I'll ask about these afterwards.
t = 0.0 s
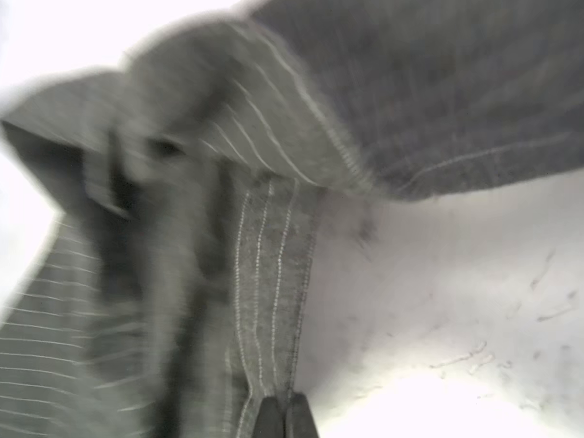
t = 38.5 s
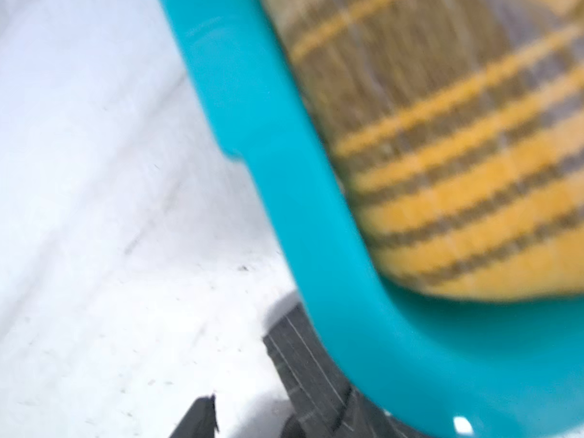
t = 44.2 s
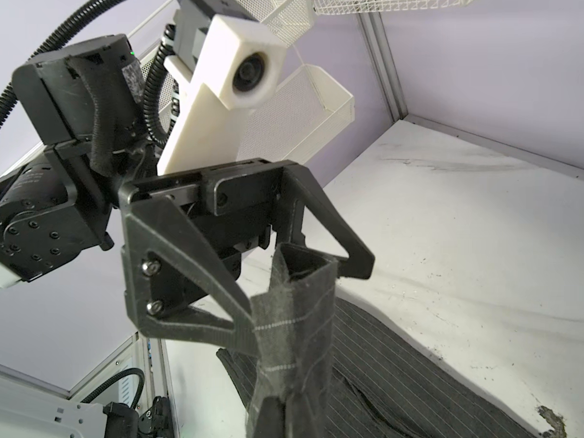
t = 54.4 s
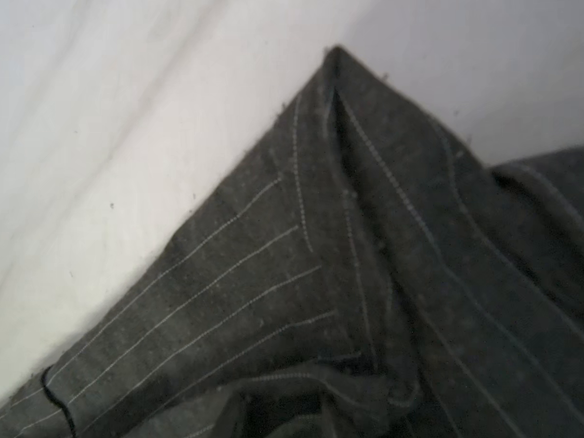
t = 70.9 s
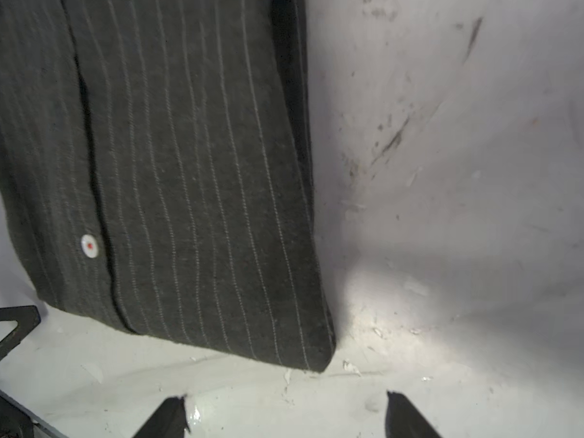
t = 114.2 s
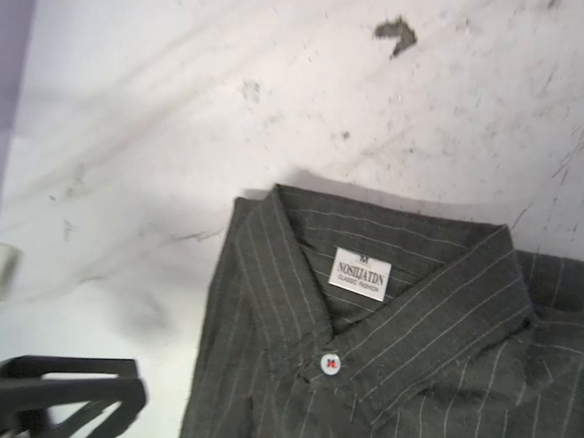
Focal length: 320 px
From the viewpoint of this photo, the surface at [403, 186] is 222 mm away.
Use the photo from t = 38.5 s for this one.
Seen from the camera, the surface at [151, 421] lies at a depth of 154 mm.
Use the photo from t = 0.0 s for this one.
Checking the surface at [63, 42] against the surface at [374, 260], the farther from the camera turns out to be the surface at [63, 42].
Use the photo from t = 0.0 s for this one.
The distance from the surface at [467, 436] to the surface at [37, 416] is 315 mm.
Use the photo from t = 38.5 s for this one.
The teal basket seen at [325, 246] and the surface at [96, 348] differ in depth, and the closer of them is the teal basket seen at [325, 246].
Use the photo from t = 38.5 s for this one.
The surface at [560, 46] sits 55 mm from the camera.
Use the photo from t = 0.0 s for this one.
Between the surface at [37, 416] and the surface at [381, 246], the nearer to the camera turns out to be the surface at [381, 246].
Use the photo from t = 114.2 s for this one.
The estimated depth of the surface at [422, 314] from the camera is 174 mm.
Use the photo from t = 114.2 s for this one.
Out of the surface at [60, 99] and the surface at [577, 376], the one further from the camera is the surface at [60, 99].
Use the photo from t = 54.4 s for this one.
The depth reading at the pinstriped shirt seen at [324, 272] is 96 mm.
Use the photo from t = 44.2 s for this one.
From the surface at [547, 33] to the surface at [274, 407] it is 536 mm.
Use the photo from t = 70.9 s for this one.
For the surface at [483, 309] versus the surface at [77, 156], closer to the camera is the surface at [483, 309].
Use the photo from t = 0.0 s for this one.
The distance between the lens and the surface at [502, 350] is 110 mm.
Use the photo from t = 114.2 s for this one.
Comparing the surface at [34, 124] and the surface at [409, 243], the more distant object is the surface at [34, 124].
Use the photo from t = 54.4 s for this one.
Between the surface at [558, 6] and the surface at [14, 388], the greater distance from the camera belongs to the surface at [14, 388].
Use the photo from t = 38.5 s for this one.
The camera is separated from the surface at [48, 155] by 160 mm.
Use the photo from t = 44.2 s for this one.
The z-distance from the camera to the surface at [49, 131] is 201 mm.
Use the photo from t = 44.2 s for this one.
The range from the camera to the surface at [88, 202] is 222 mm.
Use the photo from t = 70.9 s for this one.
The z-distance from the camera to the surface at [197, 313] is 143 mm.
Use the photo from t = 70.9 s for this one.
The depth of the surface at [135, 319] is 159 mm.
